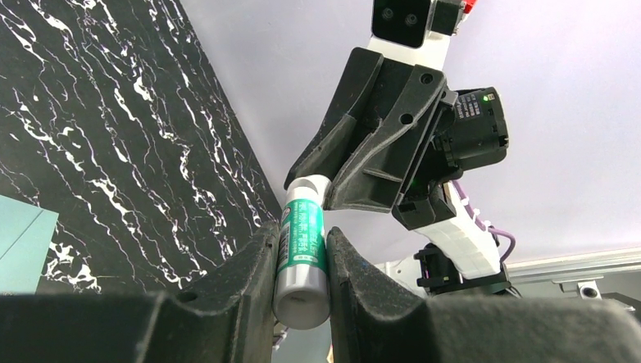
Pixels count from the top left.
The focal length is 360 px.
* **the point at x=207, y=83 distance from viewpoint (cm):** 74.6
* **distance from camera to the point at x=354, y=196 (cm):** 21.7
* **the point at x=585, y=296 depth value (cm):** 82.8
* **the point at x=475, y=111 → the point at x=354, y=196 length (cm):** 15.6
